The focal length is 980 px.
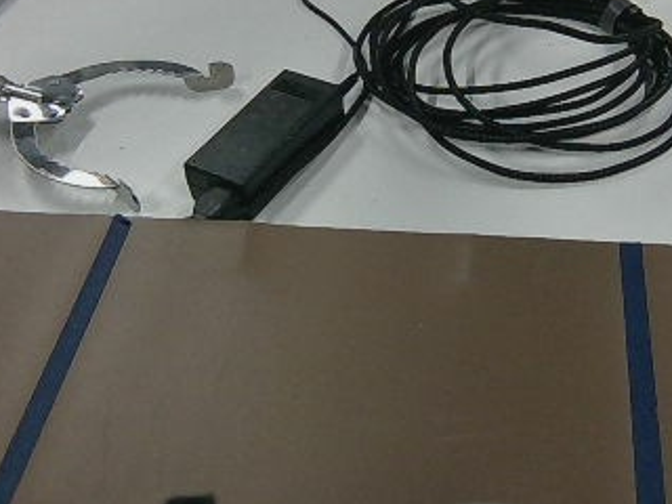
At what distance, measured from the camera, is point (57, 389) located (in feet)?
1.360

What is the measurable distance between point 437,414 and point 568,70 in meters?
0.319

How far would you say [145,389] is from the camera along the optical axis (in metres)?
0.409

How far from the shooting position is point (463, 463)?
1.213 ft

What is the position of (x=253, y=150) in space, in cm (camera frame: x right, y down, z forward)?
(-4.9, -6.1, 58.3)

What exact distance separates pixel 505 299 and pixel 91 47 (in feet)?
1.421

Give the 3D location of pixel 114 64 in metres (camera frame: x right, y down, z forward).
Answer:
(-0.153, -0.131, 0.687)

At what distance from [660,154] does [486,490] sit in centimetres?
30.5

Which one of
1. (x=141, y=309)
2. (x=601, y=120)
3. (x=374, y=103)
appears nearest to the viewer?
(x=141, y=309)

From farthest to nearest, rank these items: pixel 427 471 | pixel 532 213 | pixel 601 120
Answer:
pixel 601 120 → pixel 532 213 → pixel 427 471

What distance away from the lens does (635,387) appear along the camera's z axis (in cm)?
38.3

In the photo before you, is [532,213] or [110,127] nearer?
[532,213]

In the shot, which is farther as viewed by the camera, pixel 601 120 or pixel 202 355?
pixel 601 120

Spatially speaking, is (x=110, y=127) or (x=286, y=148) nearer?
(x=286, y=148)

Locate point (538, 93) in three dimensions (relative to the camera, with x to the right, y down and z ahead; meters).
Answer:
(0.134, -0.105, 0.632)

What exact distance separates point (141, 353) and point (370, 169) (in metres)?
0.228

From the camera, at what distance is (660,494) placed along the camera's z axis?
351mm

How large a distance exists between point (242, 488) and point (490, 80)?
14.54 inches

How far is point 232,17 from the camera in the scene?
0.741 meters

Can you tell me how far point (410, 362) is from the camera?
0.404 metres

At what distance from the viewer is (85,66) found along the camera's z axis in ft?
2.340

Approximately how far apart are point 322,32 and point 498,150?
0.617 ft

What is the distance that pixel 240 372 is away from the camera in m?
0.410
